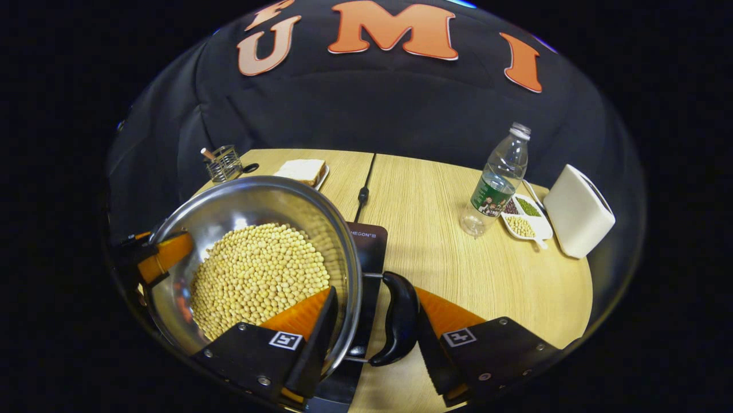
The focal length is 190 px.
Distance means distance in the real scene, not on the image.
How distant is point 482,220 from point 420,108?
38.2cm

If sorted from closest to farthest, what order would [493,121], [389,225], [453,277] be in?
[453,277] → [389,225] → [493,121]

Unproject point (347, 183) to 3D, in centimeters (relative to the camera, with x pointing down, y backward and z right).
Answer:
(-7.2, -41.6, -4.7)

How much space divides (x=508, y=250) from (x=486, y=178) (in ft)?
0.629

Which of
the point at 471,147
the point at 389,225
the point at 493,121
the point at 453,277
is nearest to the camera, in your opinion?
the point at 453,277

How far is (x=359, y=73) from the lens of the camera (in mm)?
359

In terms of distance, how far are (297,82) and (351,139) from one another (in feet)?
0.912

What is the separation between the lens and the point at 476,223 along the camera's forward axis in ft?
0.872

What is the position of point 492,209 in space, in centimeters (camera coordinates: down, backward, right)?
(-0.3, -22.9, 18.8)

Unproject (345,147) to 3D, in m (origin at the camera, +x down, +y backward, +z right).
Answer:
(-0.238, -0.569, -0.073)

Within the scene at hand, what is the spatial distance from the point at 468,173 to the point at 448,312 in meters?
0.518

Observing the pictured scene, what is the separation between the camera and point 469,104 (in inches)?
14.47

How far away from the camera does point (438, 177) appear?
0.457 meters

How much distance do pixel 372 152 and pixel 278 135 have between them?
0.336 metres

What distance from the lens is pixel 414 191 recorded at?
1.329 feet

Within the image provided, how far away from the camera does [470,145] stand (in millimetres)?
471

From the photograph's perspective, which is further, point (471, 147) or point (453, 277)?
point (471, 147)

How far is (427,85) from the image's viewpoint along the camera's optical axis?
0.358 metres

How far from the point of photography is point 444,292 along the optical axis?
22.7 cm

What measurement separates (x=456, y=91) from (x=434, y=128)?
0.150 meters

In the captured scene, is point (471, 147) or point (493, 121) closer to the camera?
point (493, 121)

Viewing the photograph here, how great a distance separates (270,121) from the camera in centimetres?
48.0

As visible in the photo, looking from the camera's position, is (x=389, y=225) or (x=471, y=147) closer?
(x=389, y=225)
